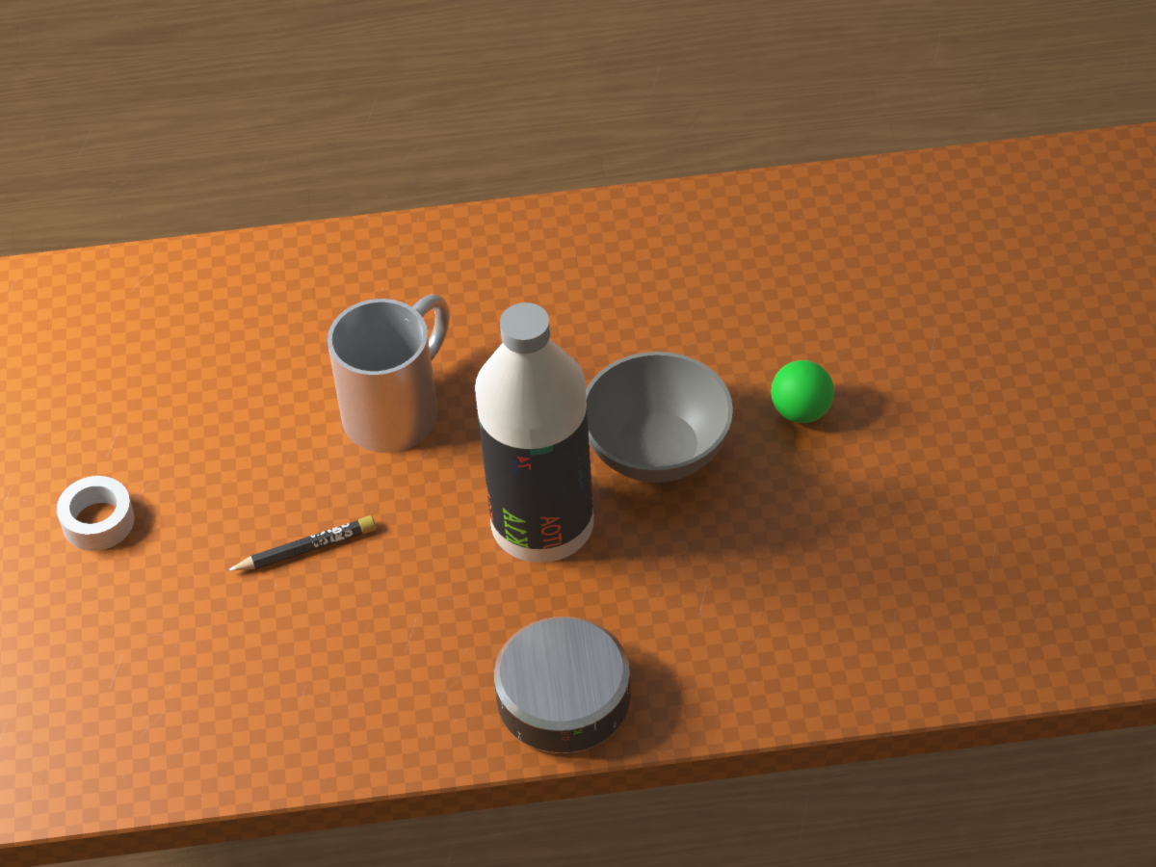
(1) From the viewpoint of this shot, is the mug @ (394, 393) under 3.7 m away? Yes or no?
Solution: yes
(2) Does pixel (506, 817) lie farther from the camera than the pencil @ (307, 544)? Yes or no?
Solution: yes
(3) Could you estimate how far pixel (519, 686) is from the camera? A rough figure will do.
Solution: approximately 1.6 m
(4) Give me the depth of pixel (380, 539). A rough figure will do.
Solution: approximately 1.8 m
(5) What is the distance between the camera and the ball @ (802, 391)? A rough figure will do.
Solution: approximately 1.8 m
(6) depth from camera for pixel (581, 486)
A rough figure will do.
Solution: approximately 1.7 m
